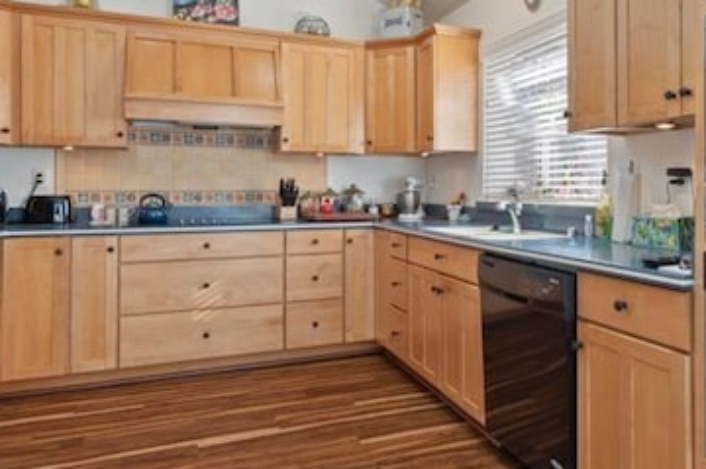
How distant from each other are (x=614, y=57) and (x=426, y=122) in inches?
79.7

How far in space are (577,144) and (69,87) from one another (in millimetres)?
3133

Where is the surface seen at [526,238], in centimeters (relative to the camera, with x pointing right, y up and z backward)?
(88, -2, -283)

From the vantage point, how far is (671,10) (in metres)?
1.79

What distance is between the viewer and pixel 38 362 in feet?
11.9

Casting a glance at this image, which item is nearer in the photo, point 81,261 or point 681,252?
point 681,252

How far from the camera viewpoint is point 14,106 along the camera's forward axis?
3.78 meters

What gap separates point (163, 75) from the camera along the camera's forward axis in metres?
3.96

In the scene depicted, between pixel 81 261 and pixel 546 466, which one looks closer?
pixel 546 466

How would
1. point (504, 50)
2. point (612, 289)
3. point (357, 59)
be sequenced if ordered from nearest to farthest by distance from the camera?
point (612, 289) → point (504, 50) → point (357, 59)

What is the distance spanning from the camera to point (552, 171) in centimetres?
322

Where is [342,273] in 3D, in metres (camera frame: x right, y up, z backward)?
(-0.05, -0.26, -4.08)

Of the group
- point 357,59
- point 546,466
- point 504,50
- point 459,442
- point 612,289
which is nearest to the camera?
point 612,289

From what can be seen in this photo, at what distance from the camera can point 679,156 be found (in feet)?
7.30

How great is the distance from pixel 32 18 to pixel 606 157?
11.5 ft

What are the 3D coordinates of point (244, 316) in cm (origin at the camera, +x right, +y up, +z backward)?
(-67, -51, -391)

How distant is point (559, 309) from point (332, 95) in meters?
2.78

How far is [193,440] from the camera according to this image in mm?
2922

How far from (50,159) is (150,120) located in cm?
71

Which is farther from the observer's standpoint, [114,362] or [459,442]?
[114,362]

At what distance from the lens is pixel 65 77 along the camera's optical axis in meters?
3.84

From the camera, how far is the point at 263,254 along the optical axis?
393 centimetres

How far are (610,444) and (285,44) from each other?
335cm
